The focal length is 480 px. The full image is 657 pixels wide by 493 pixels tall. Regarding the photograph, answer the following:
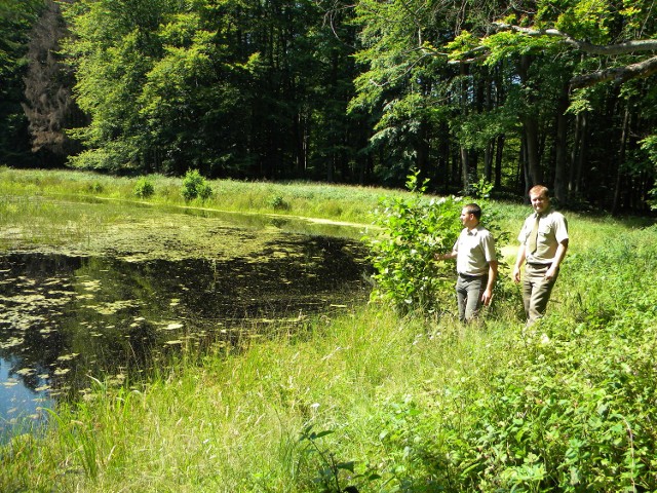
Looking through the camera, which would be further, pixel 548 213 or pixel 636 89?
pixel 636 89

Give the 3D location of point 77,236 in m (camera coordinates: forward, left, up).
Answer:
(13.16, 6.83, 0.27)

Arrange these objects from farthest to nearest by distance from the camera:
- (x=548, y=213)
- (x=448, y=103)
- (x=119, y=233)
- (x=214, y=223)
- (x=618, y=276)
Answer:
(x=448, y=103) > (x=214, y=223) > (x=119, y=233) > (x=618, y=276) > (x=548, y=213)

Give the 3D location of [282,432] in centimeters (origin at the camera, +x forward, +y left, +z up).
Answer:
(308, 29, -119)

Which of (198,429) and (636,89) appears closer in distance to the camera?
(198,429)

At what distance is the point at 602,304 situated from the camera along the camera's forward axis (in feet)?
18.6

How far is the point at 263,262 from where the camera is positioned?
11109mm

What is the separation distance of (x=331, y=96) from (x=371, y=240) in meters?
36.0

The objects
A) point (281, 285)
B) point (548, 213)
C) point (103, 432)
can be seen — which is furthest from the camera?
point (281, 285)

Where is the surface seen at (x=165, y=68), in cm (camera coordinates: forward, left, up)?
(3391, 1140, 1247)

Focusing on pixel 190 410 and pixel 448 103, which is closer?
pixel 190 410

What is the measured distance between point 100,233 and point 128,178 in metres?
18.5

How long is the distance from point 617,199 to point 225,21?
30280 mm

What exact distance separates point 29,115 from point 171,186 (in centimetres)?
2287

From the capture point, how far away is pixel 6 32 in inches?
121

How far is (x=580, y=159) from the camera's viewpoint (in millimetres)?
24859

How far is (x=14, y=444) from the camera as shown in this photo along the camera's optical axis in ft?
11.0

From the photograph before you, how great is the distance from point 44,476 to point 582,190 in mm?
29585

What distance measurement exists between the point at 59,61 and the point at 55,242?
3764 cm

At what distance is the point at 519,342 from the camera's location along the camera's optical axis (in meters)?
3.69

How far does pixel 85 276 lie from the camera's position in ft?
29.1

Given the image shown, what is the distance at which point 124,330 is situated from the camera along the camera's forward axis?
6191 mm

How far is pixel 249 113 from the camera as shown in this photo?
3781 centimetres
